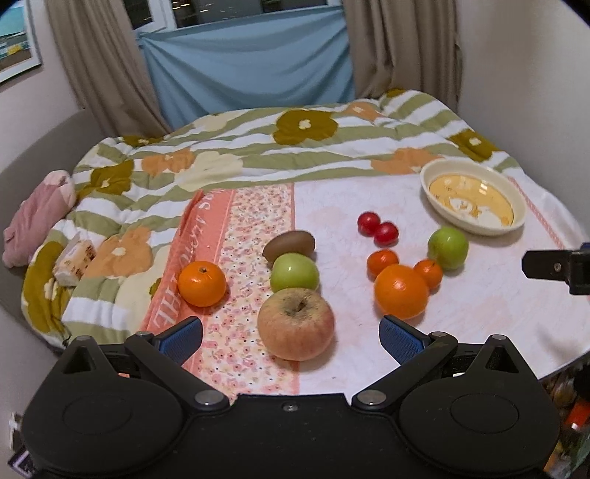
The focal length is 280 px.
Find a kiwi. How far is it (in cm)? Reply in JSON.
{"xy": [288, 244], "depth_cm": 32.2}
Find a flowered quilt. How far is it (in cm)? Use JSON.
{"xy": [258, 147], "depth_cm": 95.9}
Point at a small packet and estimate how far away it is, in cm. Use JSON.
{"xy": [74, 262], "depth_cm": 59.3}
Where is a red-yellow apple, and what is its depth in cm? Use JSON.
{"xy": [296, 323], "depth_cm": 22.6}
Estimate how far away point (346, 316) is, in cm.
29.1
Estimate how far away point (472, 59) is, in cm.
88.8
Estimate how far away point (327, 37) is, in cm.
113.5
